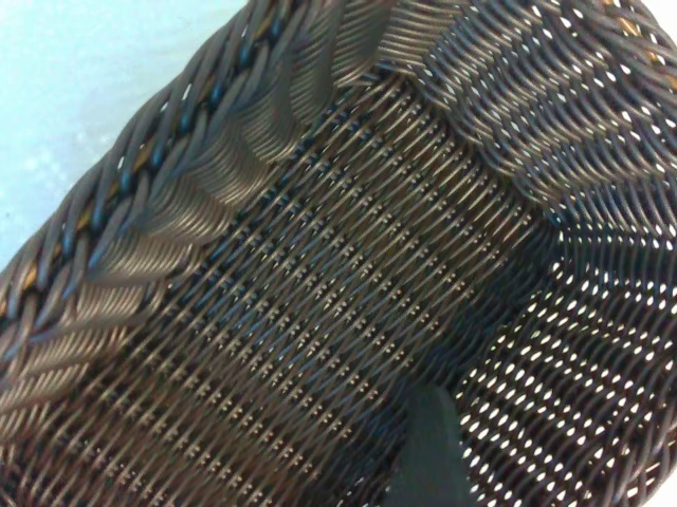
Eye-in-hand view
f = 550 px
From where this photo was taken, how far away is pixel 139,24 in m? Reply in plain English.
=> From where the picture was taken, pixel 139,24 is about 0.22 m away.
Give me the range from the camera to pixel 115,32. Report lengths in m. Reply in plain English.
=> The estimated depth of pixel 115,32 from the camera is 0.22 m.
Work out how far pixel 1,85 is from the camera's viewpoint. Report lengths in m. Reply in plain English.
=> The range from the camera to pixel 1,85 is 0.21 m.
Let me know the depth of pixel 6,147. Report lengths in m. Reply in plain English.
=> Pixel 6,147 sits 0.22 m from the camera.
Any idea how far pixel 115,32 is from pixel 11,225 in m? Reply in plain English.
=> A string stretched from pixel 115,32 to pixel 11,225 would measure 0.09 m.
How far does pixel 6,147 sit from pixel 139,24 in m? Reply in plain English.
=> Pixel 139,24 and pixel 6,147 sit about 0.07 m from each other.
